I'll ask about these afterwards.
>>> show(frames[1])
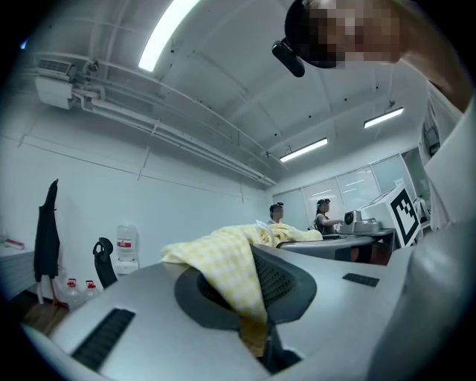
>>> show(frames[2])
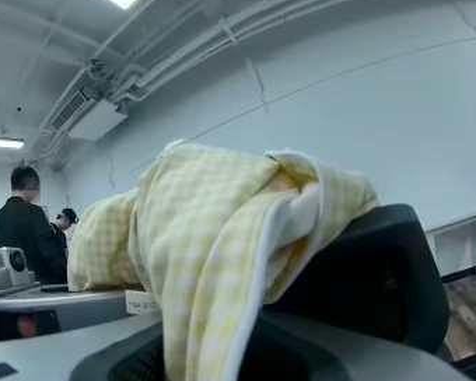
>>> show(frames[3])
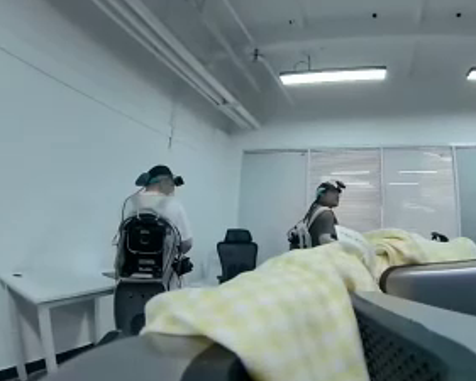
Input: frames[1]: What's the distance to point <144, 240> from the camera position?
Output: 4 ft from the camera.
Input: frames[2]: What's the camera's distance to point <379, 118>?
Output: Maybe 5 ft.
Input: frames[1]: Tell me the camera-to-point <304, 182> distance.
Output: About 10 ft.
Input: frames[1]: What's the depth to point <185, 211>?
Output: I'd estimate 6 ft.
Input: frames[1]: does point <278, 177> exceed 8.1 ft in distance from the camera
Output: Yep.
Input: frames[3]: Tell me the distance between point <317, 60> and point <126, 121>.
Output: Roughly 8 ft in a straight line.
